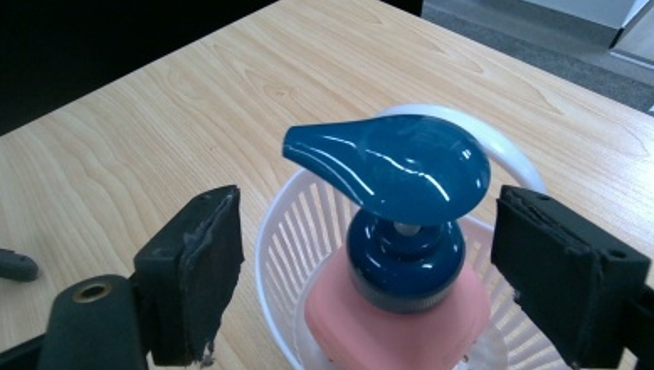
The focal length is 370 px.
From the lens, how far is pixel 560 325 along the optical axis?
2.82 inches

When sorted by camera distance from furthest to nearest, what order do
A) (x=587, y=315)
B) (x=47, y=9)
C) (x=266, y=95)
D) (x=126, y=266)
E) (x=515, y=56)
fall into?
(x=515, y=56) → (x=47, y=9) → (x=266, y=95) → (x=126, y=266) → (x=587, y=315)

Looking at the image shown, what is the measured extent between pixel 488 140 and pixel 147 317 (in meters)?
0.109

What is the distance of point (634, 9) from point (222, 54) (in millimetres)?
1480

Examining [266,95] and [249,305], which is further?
[266,95]

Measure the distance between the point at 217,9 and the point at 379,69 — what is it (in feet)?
3.787

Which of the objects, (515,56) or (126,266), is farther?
(515,56)

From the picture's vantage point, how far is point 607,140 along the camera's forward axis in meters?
0.292

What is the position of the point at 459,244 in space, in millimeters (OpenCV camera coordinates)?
(39, 17, 105)

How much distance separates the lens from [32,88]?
1035mm

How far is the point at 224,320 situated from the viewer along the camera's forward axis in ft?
0.780

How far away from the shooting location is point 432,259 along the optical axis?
10.7 cm

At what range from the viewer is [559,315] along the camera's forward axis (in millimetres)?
72

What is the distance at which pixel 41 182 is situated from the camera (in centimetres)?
33.5

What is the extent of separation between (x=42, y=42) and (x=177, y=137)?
95.1cm

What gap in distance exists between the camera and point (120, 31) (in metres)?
1.114

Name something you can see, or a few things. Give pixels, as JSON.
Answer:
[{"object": "blue pump bottle", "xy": [397, 229]}]

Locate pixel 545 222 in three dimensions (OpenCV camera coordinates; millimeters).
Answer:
(46, 8, 76)
